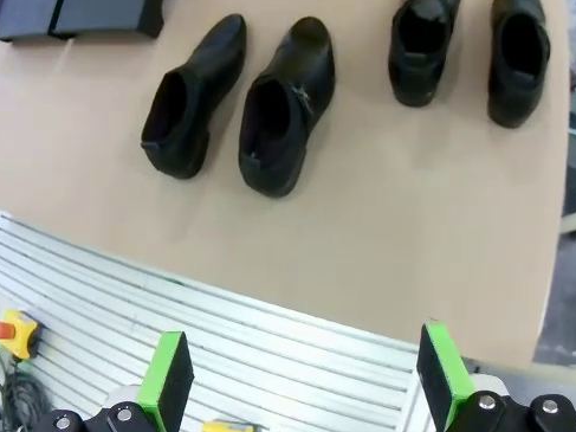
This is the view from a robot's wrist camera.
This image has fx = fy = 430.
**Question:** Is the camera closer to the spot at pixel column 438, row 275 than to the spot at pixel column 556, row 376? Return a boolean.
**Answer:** true

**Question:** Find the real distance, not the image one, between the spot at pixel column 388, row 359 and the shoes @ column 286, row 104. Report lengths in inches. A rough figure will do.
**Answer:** About 15 in apart.

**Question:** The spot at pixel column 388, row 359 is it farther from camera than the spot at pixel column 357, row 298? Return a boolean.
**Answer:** true

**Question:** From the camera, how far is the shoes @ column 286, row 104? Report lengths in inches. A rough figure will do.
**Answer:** 21 in.

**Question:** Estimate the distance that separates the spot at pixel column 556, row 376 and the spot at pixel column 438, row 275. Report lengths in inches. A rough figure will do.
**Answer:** Straight line: 25 in.

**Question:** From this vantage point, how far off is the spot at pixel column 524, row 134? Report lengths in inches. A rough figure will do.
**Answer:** The camera is 20 in from the spot at pixel column 524, row 134.

